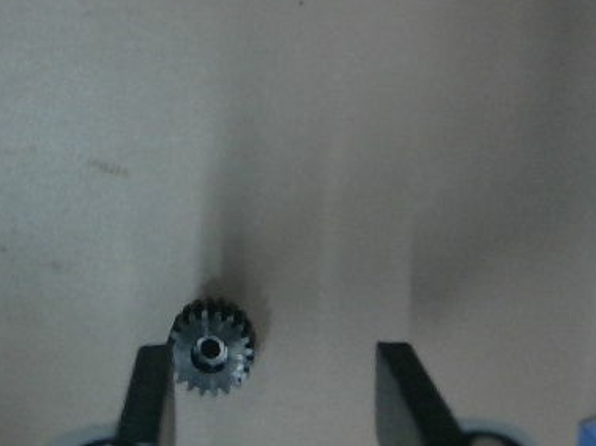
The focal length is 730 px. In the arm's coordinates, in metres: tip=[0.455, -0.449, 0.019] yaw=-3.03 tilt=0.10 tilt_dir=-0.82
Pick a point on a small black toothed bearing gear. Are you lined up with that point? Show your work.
Small black toothed bearing gear: at (210, 331)
Going straight down, the gripper lands at: (272, 345)
Offset right in the picture ≈ -0.014 m
Offset up in the picture ≈ 0.008 m
Picture right, in the arm's axes = (cos(yaw), sin(yaw)) = (cos(-3.03), sin(-3.03)) = (-0.994, -0.111)
Picture up, in the arm's axes = (-sin(yaw), cos(yaw)) = (0.111, -0.994)
Move = offset right × picture right + offset up × picture up = -0.014 × (-0.994, -0.111) + 0.008 × (0.111, -0.994) = (0.015, -0.006) m
Goal = tip + move = (0.455, -0.449) + (0.015, -0.006) = (0.470, -0.455) m
Distance to move = √(0.015² + (-0.006)²) = 0.016 m
Lined up (within 0.02 m)? 0.016 < 0.02, so yes
